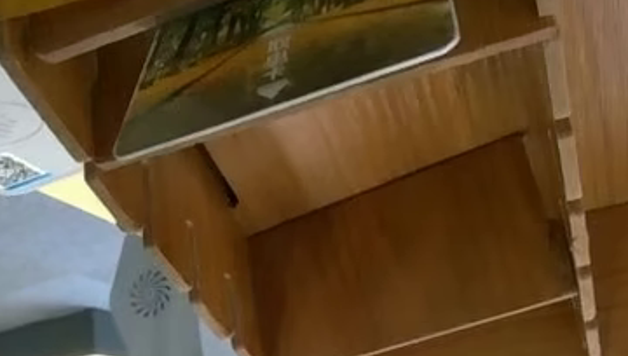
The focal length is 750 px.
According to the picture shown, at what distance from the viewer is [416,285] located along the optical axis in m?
0.225

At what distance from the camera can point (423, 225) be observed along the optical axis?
9.10 inches

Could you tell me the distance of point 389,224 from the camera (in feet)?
0.774

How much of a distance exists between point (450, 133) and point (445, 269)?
0.131ft

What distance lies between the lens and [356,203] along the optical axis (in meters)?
0.244

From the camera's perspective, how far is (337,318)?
232mm

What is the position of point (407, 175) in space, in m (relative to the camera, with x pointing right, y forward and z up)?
(0.029, 0.239, 0.000)

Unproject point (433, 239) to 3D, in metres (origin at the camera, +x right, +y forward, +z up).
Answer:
(0.036, 0.228, -0.019)

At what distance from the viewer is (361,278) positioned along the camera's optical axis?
23.4 cm

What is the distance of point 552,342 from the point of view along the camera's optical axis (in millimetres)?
236

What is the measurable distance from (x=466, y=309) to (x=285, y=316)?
0.191 feet

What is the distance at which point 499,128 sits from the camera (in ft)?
0.739

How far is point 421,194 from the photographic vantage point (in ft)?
0.771

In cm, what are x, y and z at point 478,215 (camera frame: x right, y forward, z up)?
(4.8, 22.5, -1.2)
